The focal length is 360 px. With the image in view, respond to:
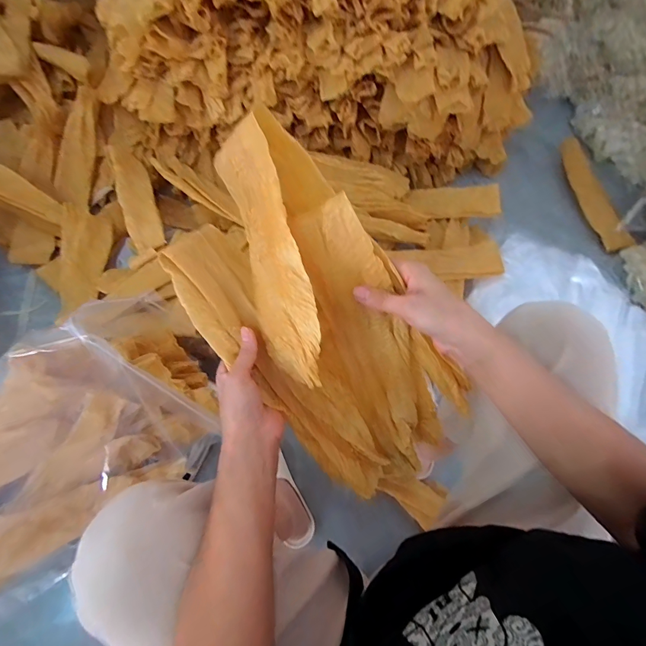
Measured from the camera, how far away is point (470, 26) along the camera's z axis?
0.758 m

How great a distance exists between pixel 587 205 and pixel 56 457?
4.307 ft

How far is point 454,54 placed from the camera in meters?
0.797

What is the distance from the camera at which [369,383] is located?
15.95 inches

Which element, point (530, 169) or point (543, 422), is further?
point (530, 169)

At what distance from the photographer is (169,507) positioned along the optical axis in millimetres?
316

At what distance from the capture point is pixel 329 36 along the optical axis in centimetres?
71.0

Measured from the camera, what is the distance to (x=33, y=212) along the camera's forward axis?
813mm

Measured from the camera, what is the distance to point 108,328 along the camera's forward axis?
64.3cm

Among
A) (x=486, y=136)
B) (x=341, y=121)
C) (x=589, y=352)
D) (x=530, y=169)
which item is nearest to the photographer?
(x=589, y=352)

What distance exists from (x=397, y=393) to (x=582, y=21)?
1.425 m

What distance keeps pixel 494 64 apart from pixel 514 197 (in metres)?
0.367

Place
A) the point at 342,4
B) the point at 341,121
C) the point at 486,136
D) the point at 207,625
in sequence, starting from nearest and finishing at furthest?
the point at 207,625
the point at 342,4
the point at 341,121
the point at 486,136

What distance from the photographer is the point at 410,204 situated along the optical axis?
921 millimetres

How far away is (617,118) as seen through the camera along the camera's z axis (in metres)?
1.084

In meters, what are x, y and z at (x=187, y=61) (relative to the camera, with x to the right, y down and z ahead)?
(-0.280, -0.541, 0.744)

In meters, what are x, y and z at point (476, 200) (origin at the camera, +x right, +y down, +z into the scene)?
(0.390, -0.311, 0.914)

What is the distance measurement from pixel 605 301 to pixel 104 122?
1.319 m

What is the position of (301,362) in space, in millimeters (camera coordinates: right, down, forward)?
(-20, 38, 344)

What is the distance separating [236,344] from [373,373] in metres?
0.152

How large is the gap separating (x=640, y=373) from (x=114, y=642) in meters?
1.010

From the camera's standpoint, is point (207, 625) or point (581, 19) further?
point (581, 19)

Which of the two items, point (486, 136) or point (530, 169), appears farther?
point (530, 169)
